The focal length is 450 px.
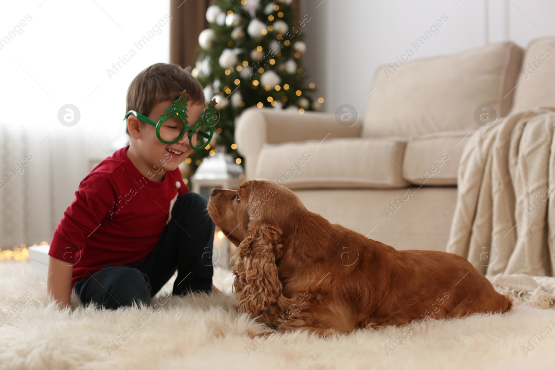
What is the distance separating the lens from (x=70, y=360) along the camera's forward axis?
3.42 feet

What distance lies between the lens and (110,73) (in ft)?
14.8

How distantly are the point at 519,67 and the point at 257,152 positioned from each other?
2240mm

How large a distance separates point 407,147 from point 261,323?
1793 mm

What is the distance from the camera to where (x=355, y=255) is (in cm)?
137

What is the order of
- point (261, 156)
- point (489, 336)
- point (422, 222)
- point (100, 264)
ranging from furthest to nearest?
point (261, 156) → point (422, 222) → point (100, 264) → point (489, 336)

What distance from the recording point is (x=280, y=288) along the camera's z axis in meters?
1.34

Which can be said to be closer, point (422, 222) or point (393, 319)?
point (393, 319)

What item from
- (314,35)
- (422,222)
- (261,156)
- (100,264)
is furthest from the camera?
(314,35)

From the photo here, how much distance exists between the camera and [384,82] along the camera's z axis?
4328mm

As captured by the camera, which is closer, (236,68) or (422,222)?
(422,222)

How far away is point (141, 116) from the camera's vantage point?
168 cm

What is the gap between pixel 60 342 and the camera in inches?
43.4

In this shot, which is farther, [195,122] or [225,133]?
[225,133]

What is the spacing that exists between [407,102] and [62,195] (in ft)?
11.1

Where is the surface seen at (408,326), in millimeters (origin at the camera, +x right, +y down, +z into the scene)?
(391, 421, 1340)

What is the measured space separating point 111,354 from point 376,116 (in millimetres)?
3524

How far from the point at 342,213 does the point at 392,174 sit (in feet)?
1.38

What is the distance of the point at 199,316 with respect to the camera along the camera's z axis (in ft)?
4.44

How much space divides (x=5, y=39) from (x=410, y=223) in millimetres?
3715

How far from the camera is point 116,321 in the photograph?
1.31 meters

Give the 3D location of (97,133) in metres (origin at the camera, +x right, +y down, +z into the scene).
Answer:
(-1.85, -0.53, 4.65)

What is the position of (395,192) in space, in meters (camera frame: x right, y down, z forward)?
(0.72, 0.05, 2.74)
